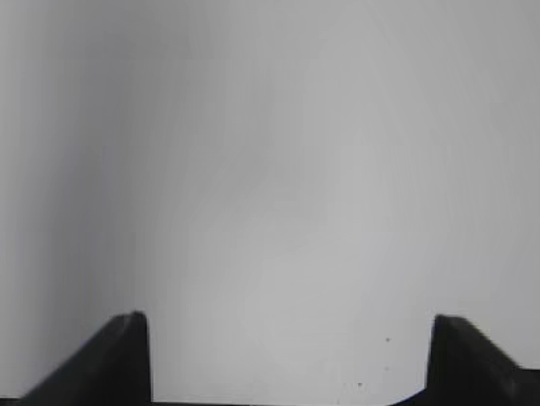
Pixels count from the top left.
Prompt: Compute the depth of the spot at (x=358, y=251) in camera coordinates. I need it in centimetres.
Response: 34.8 centimetres

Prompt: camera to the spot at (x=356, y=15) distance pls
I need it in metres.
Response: 0.331 metres

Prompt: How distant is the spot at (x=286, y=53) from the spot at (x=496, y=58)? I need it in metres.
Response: 0.109 metres

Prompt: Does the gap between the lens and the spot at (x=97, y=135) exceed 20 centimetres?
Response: yes

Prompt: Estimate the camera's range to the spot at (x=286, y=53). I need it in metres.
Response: 0.330 metres

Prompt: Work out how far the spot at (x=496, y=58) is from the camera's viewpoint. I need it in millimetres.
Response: 340 millimetres

